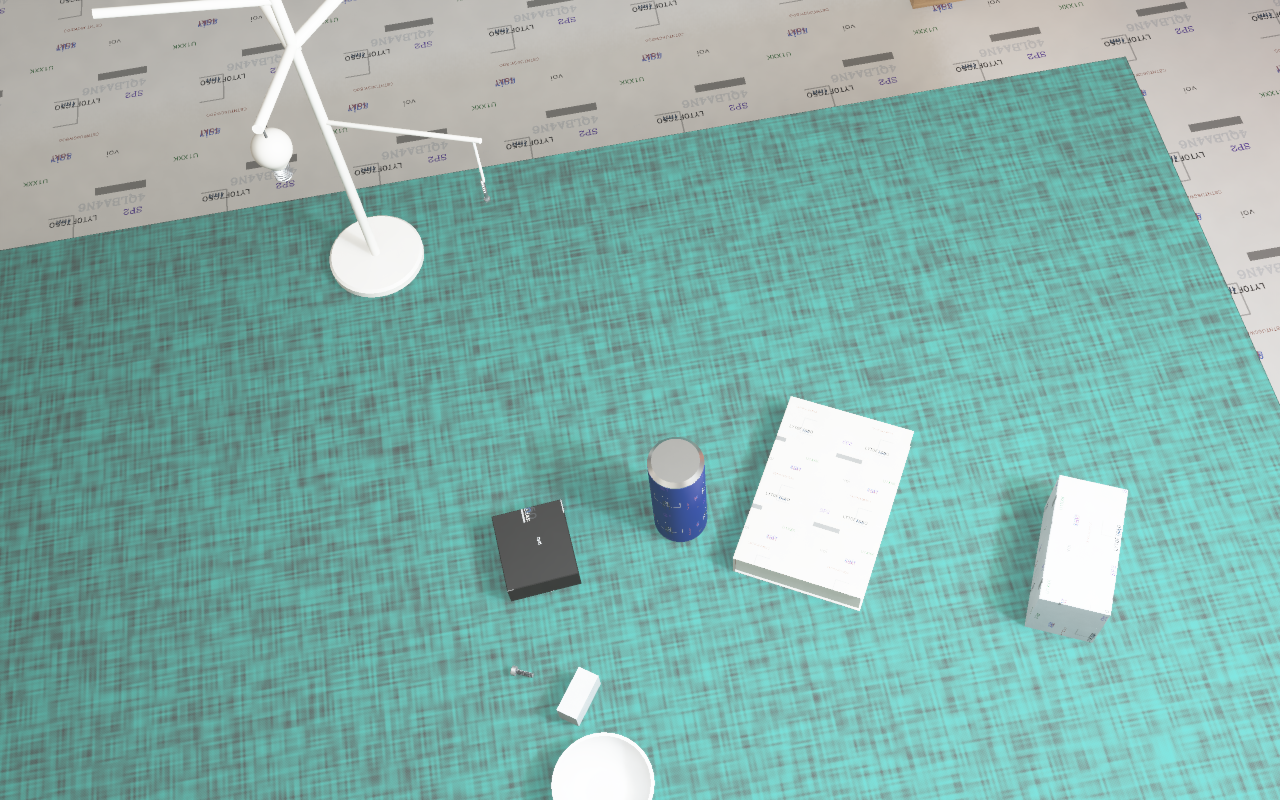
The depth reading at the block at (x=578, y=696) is 4 ft.
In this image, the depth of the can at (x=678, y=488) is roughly 4 ft.
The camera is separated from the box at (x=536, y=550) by 4 ft.
